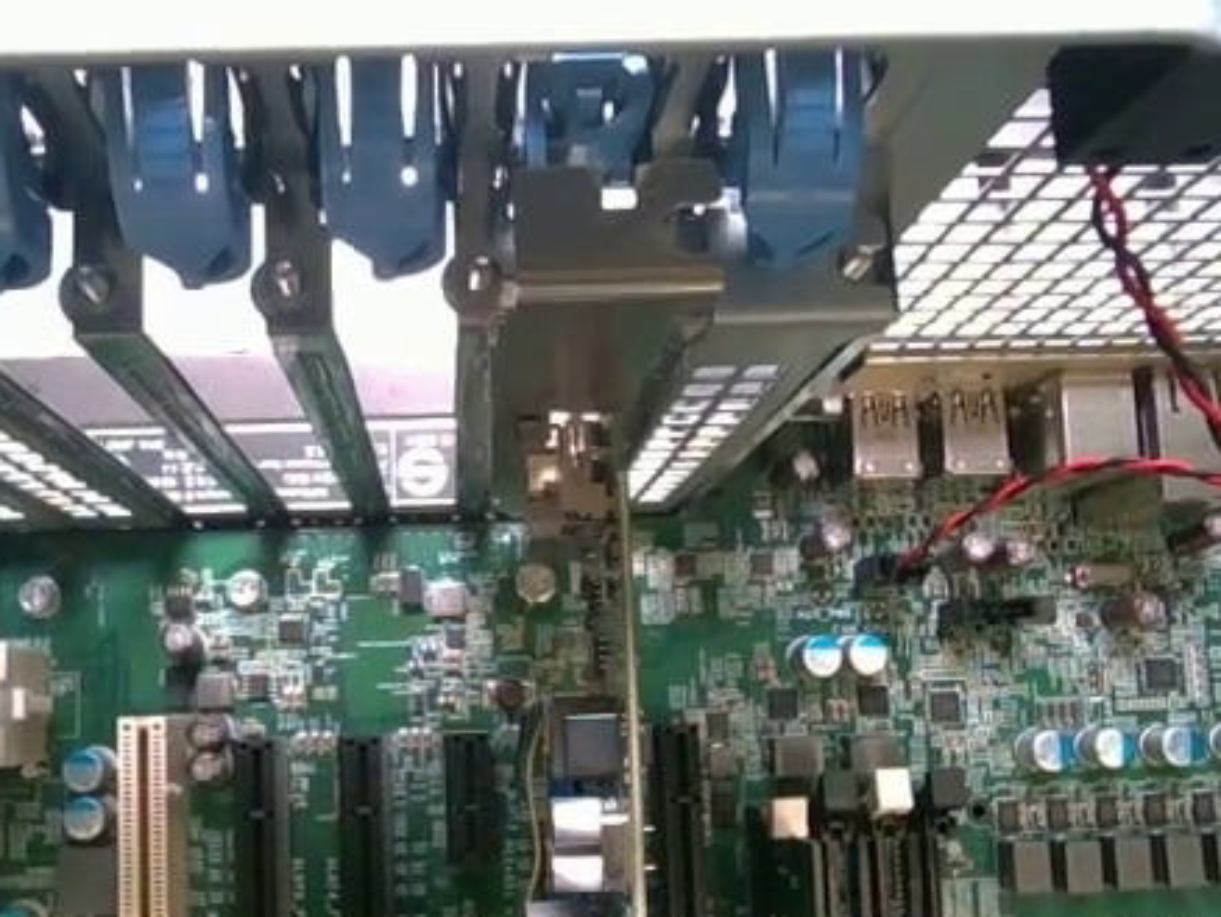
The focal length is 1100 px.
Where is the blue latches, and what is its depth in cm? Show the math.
Location: (168, 160)
Edge pixels: (117, 186), (234, 163)
Apparent size = √((234 − 117)² + (186 − 163)²) = 119 px
True size ≈ 1.1 cm
Depth = focal length × true size / apparent size = 1100 × 1.1 / 119 = 10.2 cm
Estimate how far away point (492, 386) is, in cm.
14.0
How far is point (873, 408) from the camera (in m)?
0.213
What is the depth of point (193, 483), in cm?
19.8
